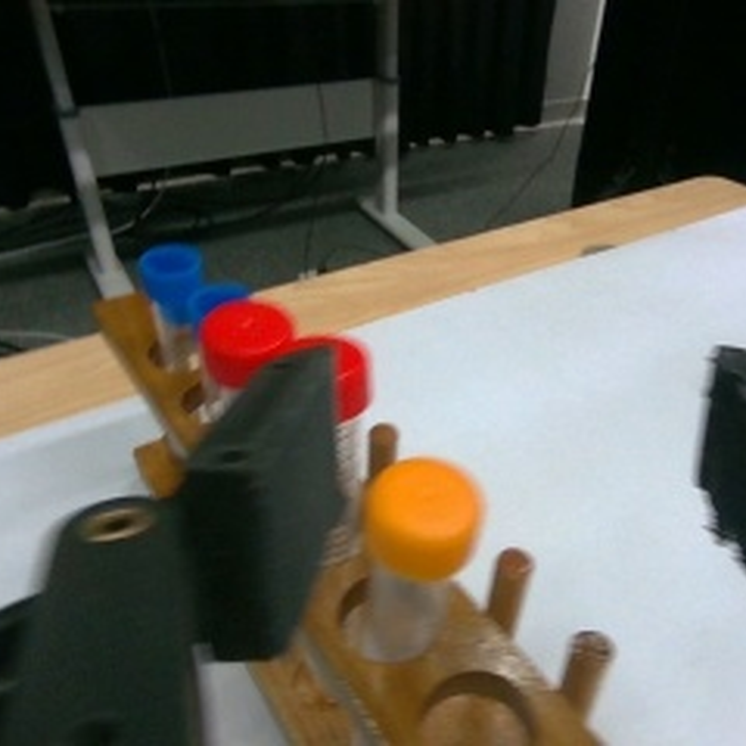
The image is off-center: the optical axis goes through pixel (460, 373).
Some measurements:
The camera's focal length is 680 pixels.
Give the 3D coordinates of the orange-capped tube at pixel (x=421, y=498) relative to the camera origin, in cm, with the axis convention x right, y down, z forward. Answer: -0.7, 2.3, 12.4
